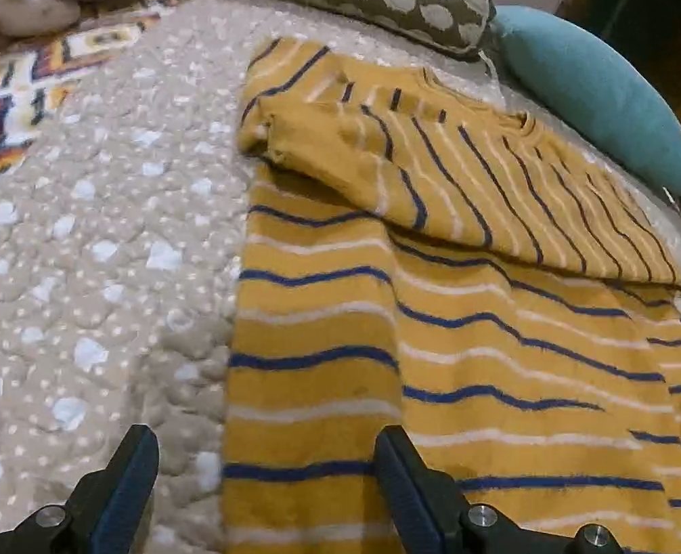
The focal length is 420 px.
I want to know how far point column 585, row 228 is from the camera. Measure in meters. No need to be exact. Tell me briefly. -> From the lens, point column 585, row 228 is about 0.27 m away.
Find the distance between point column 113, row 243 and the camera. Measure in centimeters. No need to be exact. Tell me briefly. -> From where the picture was taken, point column 113, row 243 is about 17 cm away.
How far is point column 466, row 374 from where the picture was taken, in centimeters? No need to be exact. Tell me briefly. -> In this image, the depth of point column 466, row 374 is roughly 17 cm.
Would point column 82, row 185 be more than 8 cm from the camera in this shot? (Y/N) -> Y.
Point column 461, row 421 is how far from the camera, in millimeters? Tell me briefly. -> The distance from the camera to point column 461, row 421 is 158 mm.
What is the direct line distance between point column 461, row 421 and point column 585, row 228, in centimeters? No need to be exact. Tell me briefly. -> Point column 461, row 421 and point column 585, row 228 are 20 cm apart.
